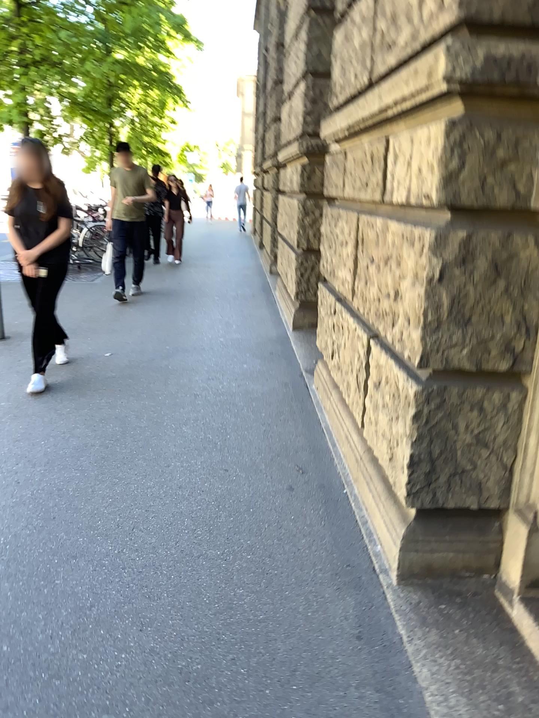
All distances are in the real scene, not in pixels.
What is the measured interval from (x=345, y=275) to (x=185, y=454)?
1267mm

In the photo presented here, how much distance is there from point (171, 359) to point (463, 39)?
3515mm

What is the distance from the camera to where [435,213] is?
187cm

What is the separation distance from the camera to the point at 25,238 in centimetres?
410

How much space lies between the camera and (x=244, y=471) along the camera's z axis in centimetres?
300

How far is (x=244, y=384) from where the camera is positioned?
168 inches

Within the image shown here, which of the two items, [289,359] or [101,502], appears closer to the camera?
[101,502]

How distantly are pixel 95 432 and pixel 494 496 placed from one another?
223cm

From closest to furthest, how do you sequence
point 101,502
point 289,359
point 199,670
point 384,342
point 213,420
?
point 199,670
point 384,342
point 101,502
point 213,420
point 289,359

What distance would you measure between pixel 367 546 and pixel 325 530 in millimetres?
201

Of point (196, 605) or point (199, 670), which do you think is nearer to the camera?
point (199, 670)

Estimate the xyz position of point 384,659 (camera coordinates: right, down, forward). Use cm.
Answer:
(35, 92, 182)

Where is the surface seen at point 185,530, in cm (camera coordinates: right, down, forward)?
(-35, 72, 248)

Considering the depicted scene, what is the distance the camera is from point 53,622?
1.95m

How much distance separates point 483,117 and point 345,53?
5.59 ft

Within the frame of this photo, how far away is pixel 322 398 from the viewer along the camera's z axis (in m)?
3.99

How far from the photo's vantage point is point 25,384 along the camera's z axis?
4.20m

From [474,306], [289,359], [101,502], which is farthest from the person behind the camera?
[289,359]

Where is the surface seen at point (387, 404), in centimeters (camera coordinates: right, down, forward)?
(45, 18, 230)

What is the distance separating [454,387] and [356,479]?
919 millimetres

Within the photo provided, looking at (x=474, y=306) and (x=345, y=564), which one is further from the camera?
(x=345, y=564)

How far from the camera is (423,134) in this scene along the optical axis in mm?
1874

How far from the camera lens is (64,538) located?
240 centimetres
